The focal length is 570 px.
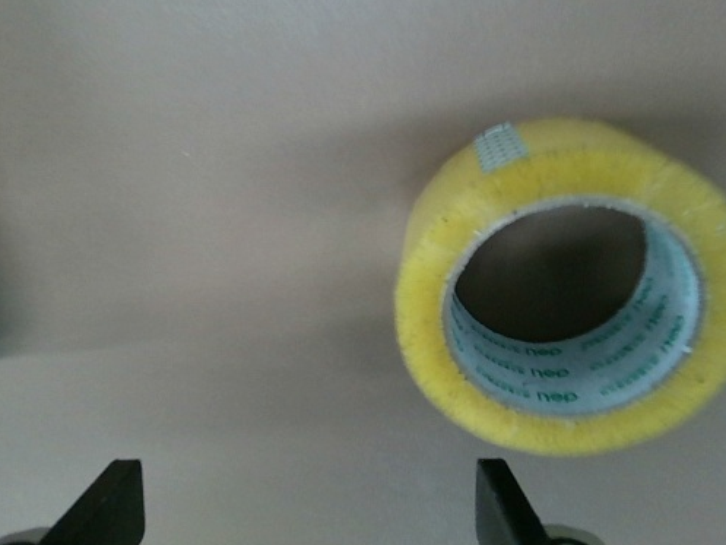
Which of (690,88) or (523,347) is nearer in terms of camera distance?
(690,88)

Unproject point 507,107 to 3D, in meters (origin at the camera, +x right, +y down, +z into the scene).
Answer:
(0.052, -0.060, 0.204)

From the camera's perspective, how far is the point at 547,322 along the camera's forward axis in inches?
9.32

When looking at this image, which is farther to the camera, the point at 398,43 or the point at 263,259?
the point at 263,259

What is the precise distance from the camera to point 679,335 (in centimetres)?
18.8

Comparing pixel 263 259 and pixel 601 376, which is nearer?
pixel 601 376

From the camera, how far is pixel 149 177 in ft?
0.751

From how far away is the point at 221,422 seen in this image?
0.279m

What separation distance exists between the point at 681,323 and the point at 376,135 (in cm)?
12.4

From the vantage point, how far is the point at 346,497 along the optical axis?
11.43 inches

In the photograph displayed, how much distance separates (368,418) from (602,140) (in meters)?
0.162

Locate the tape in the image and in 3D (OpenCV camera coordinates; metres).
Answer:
(576, 180), at (0.059, -0.026, 0.158)

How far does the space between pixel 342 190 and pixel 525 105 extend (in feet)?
0.245

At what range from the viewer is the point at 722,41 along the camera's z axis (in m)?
0.188

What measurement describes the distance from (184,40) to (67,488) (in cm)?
25.2

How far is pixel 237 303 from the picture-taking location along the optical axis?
250 mm

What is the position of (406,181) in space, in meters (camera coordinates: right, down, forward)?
(0.017, -0.035, 0.219)

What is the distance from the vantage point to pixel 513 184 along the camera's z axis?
16.1cm
